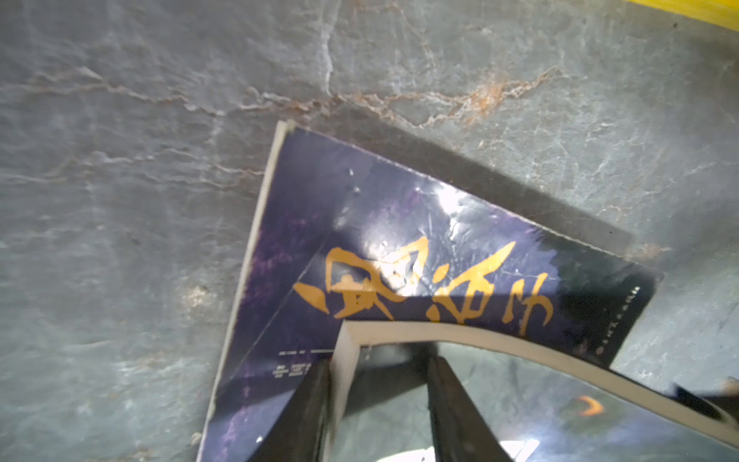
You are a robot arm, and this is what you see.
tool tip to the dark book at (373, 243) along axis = 12 mm
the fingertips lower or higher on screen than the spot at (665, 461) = Higher
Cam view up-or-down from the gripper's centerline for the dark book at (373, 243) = Up
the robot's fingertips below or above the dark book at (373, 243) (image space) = Below
